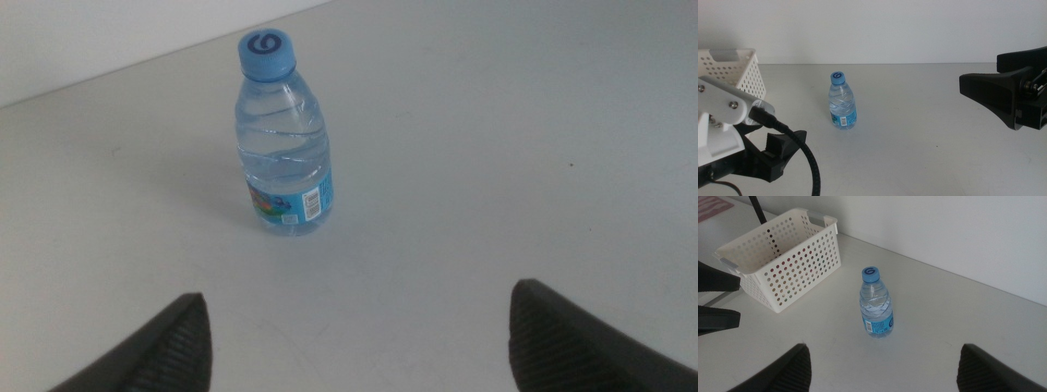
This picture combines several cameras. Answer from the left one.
Could you tell me the width of the bottle at pixel x=282, y=137? Roughly is fine. Don't use digits.
Two inches.
Range to the bottle at pixel x=282, y=137? Roughly is fine. Don't use digits.
Twelve inches.
